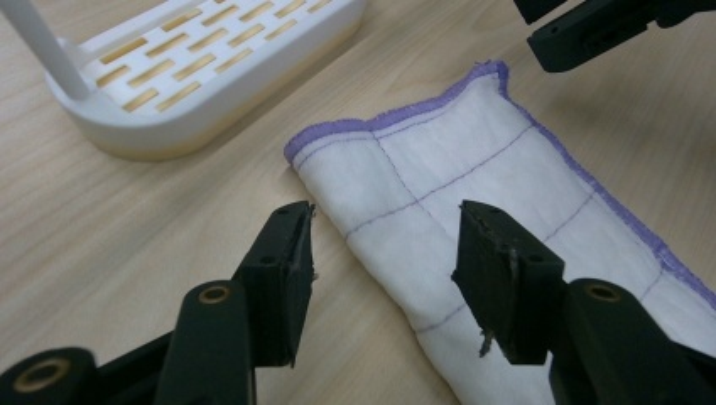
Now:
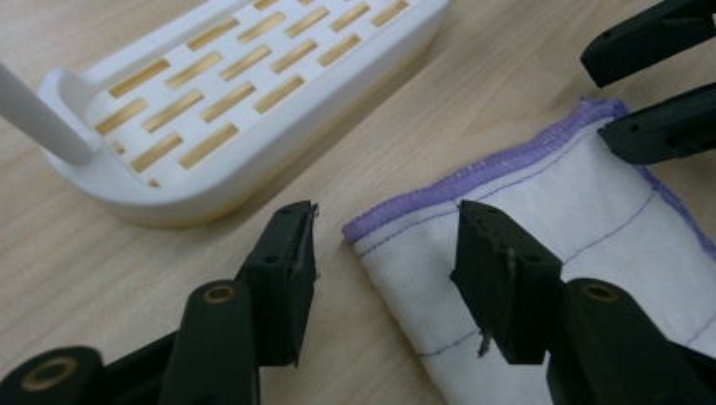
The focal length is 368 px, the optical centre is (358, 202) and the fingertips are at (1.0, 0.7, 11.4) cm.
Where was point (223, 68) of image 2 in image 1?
[190, 44]
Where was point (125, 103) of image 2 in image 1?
[113, 68]
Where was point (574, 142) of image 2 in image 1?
[467, 90]
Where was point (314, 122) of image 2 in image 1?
[261, 79]
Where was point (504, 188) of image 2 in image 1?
[413, 125]
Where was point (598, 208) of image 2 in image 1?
[485, 137]
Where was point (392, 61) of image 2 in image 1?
[323, 38]
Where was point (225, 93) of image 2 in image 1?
[192, 61]
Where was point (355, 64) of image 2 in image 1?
[292, 35]
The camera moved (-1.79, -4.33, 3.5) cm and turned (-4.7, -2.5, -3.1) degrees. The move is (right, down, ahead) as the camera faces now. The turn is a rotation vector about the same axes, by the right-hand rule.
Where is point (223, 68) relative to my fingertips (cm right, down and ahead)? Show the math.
Match in image 1: (190, 44)
Lens distortion: small
Corrected for the turn = (190, 44) rotated by (4.7, 2.5, 3.1) degrees = (212, 1)
Parallax in y = 1 - 68 = -67 px
Pixels from centre = 1 - 202 = -201 px
Depth = (focal length * move down - pixels from centre * move ahead) / parallax = (368 * (-4.33) - (-201) * 3.5) / (-67) = (-1593.44 - (-703.5)) / (-67) = -889.94 / (-67) = 13.3 cm
Right of the camera = (x - centre x) * depth / focal length = (223 - 358) * 13.3 / 368 = -4.9 cm
Down from the camera = (y - centre y) * depth / focal length = (68 - 202) * 13.3 / 368 = -4.8 cm
Offset = (right, down, depth) - fingertips = (-4.9, -4.8, 13.3) - (1.0, 0.7, 11.4) = (-5.9, -5.5, 1.9) cm
Between the fingers? no
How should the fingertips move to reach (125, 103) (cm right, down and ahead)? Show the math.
Match in image 1: (113, 68)
Lens distortion: small
Corrected for the turn = (113, 68) rotated by (4.7, 2.5, 3.1) degrees = (136, 24)
Parallax in y = 24 - 103 = -79 px
Pixels from centre = 24 - 202 = -178 px
Depth = (focal length * move down - pixels from centre * move ahead) / parallax = (368 * (-4.33) - (-178) * 3.5) / (-79) = (-1593.44 - (-623)) / (-79) = -970.44 / (-79) = 12.3 cm
Right of the camera = (x - centre x) * depth / focal length = (125 - 358) * 12.3 / 368 = -7.8 cm
Down from the camera = (y - centre y) * depth / focal length = (103 - 202) * 12.3 / 368 = -3.3 cm
Offset = (right, down, depth) - fingertips = (-7.8, -3.3, 12.3) - (1.0, 0.7, 11.4) = (-8.8, -4.0, 0.9) cm
Between the fingers? no
